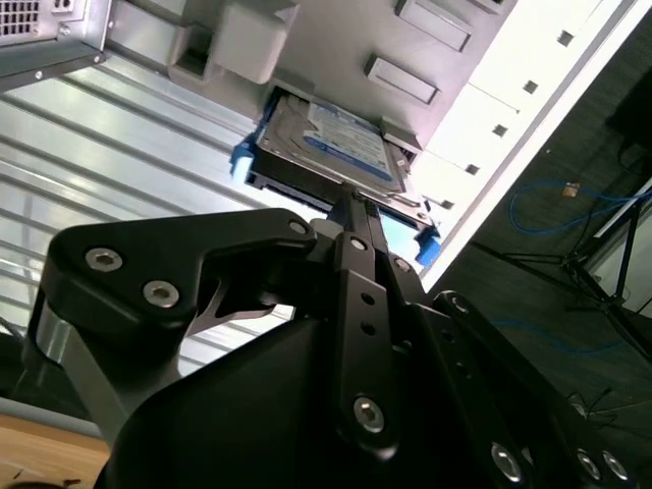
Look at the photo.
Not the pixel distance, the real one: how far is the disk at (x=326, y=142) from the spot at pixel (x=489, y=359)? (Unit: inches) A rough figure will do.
7
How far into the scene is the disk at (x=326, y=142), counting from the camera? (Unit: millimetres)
240
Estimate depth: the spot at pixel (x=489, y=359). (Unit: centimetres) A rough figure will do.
10
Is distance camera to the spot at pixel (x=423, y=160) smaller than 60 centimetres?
Yes
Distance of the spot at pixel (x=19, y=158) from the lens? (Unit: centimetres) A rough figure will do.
37
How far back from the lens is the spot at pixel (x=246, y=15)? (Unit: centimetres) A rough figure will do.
17
